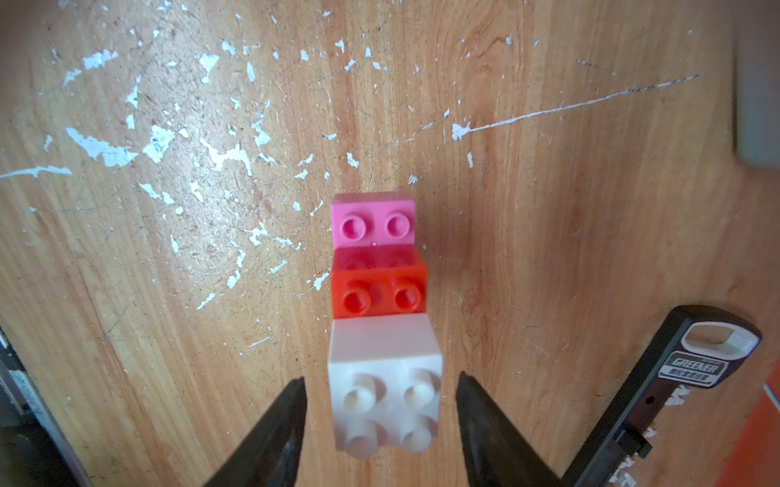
Within the camera frame, is the white brick at (x=384, y=380) situated up or down from the pink brick at (x=374, y=220)?
Answer: Down
Would the white brick at (x=384, y=380) turn out too wide for fingers spreading to 1.3 centimeters? Answer yes or no.
Answer: Yes
The white brick at (x=384, y=380) remains still. In the picture, must the red brick at (x=380, y=291) travel down or up to get to it?
Answer: Down
